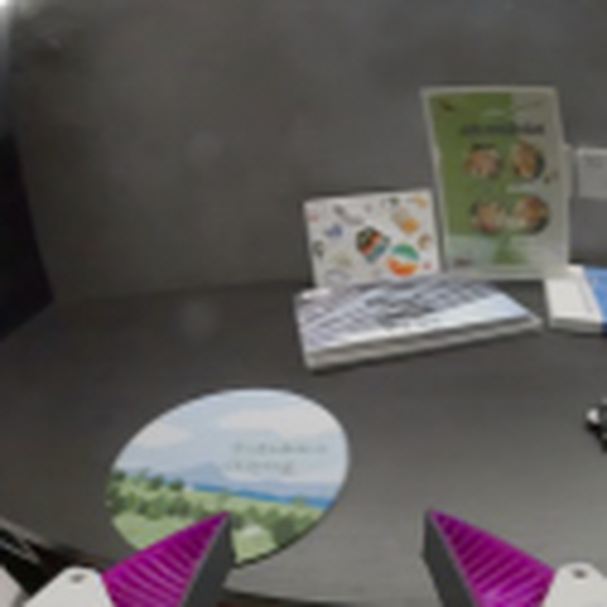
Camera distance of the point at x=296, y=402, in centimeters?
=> The depth of the point at x=296, y=402 is 41.3 centimeters.
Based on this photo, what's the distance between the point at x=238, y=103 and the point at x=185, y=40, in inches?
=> Going straight from the point at x=238, y=103 to the point at x=185, y=40 covers 7.1 inches.
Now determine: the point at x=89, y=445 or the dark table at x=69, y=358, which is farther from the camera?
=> Of the two, the point at x=89, y=445 and the dark table at x=69, y=358, the farther is the dark table at x=69, y=358.
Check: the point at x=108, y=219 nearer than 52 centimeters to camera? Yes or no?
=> No
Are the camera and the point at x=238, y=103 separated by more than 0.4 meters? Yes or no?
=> Yes
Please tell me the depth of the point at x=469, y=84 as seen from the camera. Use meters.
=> The camera sees the point at x=469, y=84 at a depth of 0.595 meters.
